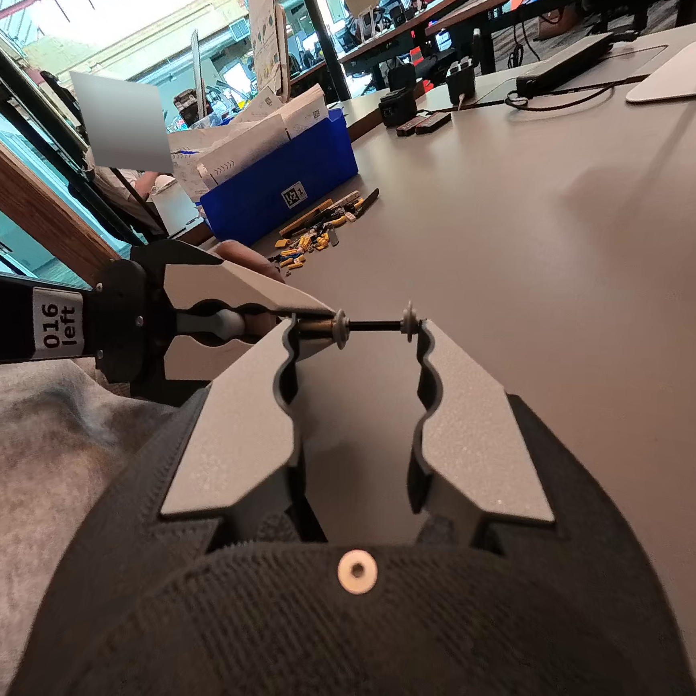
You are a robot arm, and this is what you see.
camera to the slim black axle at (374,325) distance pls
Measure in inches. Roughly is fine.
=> Around 6in.
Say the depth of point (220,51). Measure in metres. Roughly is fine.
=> Around 4.93m.
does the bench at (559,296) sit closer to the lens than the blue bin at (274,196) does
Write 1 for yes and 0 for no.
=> 1
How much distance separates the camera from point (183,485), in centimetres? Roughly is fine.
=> Around 7cm.
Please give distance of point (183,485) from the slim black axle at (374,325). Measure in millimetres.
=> Around 101mm.
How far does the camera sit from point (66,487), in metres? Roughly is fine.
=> Around 0.19m.
